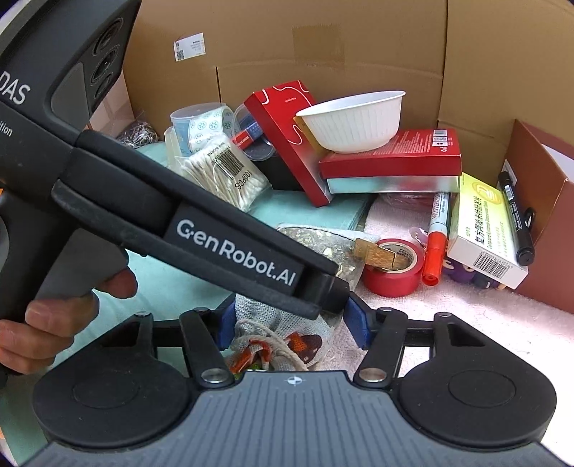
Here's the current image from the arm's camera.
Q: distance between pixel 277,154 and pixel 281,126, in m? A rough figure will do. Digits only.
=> 0.03
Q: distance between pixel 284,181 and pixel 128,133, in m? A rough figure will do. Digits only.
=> 0.45
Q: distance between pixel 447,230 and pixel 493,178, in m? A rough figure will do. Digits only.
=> 0.18
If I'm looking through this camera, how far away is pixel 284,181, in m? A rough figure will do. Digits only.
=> 0.31
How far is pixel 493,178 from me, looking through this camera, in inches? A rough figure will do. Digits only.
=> 11
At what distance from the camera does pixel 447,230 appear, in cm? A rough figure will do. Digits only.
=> 19
